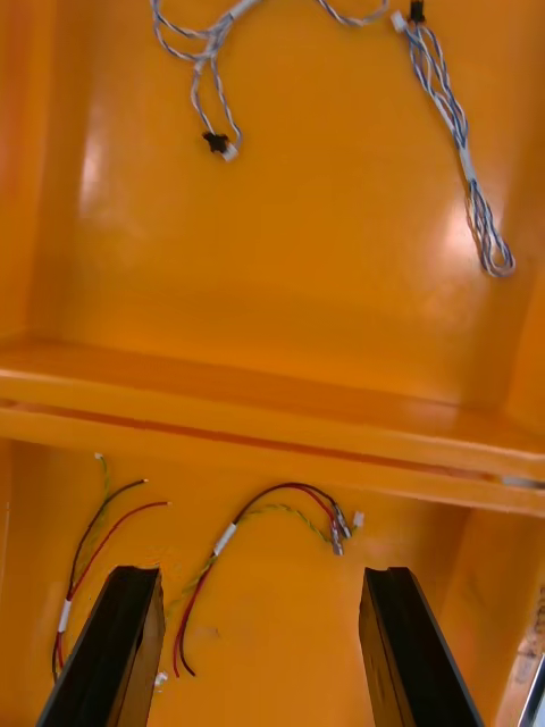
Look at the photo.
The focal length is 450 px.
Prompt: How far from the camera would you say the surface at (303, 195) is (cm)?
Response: 26.0 centimetres.

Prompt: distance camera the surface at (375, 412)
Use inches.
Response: 9.6 inches.

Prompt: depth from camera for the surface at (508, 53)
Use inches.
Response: 9.8 inches.

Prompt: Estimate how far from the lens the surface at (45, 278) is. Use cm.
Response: 26.4 centimetres.

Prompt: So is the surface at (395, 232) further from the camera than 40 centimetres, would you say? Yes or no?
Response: No.

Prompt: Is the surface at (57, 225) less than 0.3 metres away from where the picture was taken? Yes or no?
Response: Yes.

